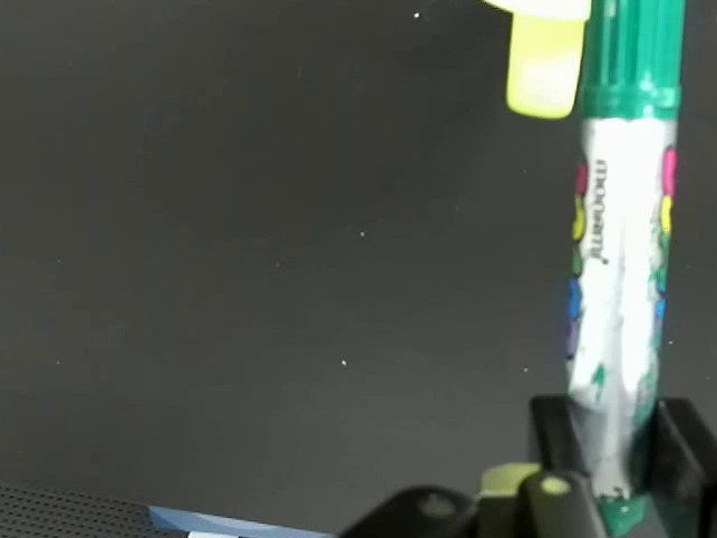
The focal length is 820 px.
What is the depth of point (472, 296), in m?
0.345
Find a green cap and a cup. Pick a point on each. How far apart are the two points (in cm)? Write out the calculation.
Green cap: pixel (630, 88), depth ≈ 14.7 cm
Cup: pixel (546, 60), depth ≈ 20.5 cm
Gap in the image plane ≈ 2.8 cm
Depth gap = 20.5 - 14.7 = 5.8 cm
Straight-line distance = √(gap in the image plane² + depth gap²) = √(2.8² + 5.8²) = 6.4 cm
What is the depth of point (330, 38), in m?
0.284
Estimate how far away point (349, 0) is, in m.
0.275
